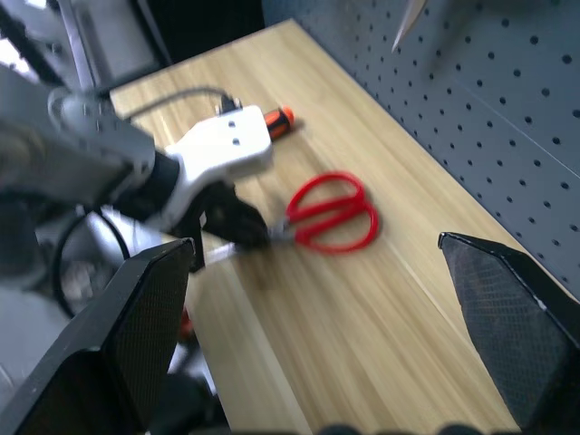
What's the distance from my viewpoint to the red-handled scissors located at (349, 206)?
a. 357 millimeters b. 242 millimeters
a
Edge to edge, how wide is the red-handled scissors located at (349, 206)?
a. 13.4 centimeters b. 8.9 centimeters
b
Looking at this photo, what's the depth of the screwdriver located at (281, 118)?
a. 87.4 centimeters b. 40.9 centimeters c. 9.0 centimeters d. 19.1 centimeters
b
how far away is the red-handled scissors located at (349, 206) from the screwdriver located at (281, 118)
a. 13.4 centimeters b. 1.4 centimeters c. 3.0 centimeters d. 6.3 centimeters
a
